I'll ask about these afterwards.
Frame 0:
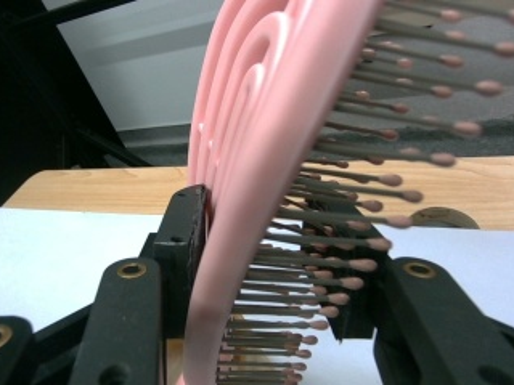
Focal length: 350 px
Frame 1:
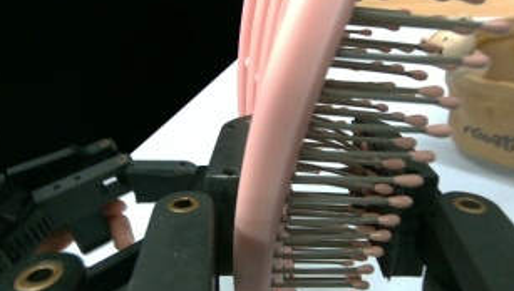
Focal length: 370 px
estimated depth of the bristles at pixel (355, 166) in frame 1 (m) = 0.08
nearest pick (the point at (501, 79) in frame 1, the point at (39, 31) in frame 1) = point at (501, 79) in frame 1
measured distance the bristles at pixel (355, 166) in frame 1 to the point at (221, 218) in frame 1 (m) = 0.03
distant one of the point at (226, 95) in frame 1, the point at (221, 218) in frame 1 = point at (226, 95) in frame 1
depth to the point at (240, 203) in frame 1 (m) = 0.06
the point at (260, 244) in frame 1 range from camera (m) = 0.07
